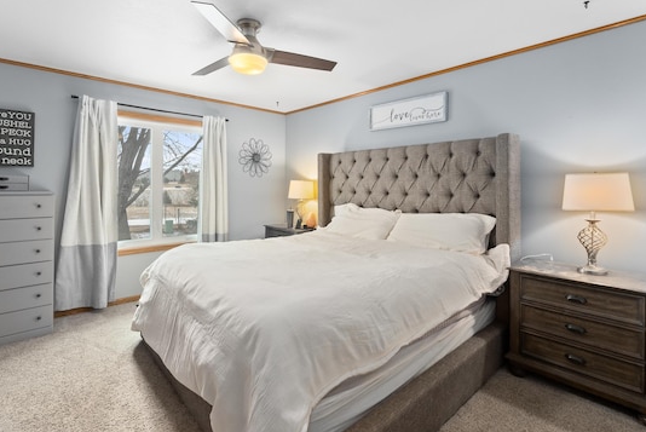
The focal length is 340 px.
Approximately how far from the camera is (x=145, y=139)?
3818 millimetres

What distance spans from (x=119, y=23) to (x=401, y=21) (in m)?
1.93

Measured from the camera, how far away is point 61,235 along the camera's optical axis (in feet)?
10.5

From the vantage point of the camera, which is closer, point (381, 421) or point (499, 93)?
point (381, 421)

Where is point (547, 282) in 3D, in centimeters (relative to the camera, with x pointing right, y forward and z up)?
(141, 226, -42)

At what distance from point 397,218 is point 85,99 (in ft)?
10.7

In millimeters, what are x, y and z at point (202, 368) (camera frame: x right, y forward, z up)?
(-516, 1437, -646)

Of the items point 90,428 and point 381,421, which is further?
point 90,428

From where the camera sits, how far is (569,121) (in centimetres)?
257

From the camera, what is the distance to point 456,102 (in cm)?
318

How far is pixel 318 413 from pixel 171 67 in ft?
10.1

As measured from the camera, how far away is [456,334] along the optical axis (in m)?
2.11

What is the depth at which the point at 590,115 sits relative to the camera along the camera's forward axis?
248cm

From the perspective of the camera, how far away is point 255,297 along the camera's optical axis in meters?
1.48

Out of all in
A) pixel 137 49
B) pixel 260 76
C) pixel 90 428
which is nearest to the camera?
pixel 90 428

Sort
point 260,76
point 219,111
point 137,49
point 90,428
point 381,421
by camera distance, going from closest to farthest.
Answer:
point 381,421 < point 90,428 < point 137,49 < point 260,76 < point 219,111

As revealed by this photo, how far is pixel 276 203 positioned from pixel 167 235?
156cm

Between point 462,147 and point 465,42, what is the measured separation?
31.9 inches

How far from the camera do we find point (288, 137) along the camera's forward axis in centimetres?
496

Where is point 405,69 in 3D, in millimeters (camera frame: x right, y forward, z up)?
(765, 3210, 1375)

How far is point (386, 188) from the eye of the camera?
3.53 meters

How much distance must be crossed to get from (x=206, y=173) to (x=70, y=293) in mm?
1875
